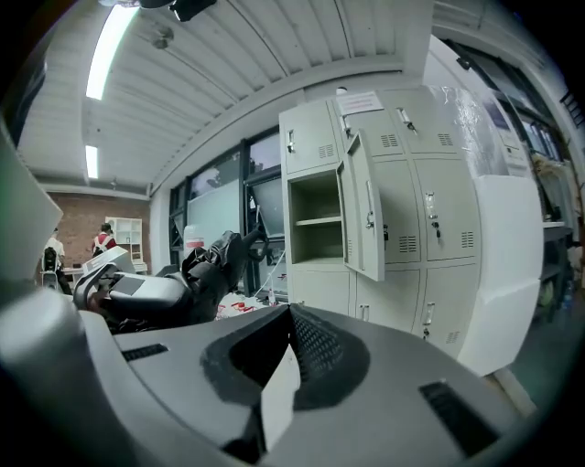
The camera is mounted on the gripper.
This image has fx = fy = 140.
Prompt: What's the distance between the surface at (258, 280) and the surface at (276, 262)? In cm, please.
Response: The direct distance between the surface at (258, 280) and the surface at (276, 262) works out to 35.9 cm.

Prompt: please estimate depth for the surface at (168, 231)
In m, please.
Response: In this image, the depth of the surface at (168, 231) is roughly 2.791 m.

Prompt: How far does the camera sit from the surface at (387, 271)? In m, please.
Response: Looking through the camera, the surface at (387, 271) is about 0.463 m away.

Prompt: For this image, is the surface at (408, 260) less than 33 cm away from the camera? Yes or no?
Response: No

